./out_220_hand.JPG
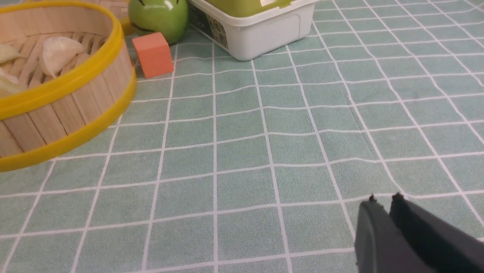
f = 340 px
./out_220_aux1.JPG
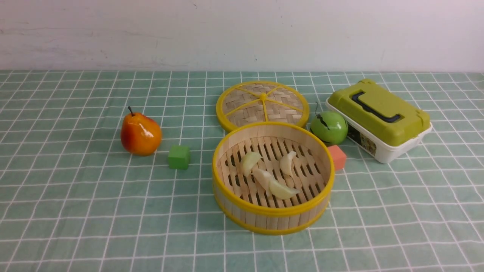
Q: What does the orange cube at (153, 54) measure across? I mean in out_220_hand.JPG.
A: Roughly 1.4 inches.
